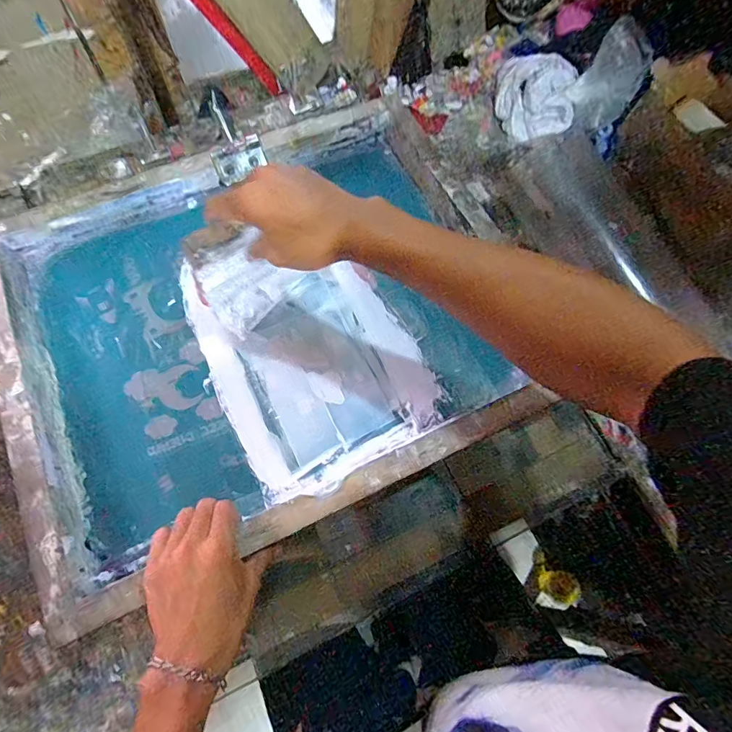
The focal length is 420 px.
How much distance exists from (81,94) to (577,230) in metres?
0.63

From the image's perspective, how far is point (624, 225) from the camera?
602 mm

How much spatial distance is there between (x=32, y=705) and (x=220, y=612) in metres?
0.26

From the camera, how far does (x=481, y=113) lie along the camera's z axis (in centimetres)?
62.9

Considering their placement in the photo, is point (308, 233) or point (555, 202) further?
point (555, 202)

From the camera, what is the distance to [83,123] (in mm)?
549

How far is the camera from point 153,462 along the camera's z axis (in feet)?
1.35

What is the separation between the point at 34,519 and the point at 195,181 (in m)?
0.41

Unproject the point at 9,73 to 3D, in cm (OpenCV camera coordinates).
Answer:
(-41.7, -34.0, 47.6)

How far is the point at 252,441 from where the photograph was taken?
43.1 cm

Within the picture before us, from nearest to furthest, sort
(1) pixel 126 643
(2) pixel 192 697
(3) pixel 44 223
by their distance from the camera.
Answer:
(2) pixel 192 697 < (1) pixel 126 643 < (3) pixel 44 223

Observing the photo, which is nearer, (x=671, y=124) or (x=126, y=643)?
(x=126, y=643)

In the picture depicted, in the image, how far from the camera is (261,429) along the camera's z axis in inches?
17.15

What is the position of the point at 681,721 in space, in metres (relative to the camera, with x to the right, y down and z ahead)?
(0.149, 0.169, 0.207)

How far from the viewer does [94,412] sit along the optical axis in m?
0.42

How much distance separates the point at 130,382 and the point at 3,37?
403 millimetres

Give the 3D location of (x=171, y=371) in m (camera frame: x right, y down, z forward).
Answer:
(-0.214, 0.006, 0.450)

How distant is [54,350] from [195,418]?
0.18m

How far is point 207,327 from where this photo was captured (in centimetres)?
47.0

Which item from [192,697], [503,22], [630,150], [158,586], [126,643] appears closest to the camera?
[192,697]

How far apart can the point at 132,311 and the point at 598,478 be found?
0.56m

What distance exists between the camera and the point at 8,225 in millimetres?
455
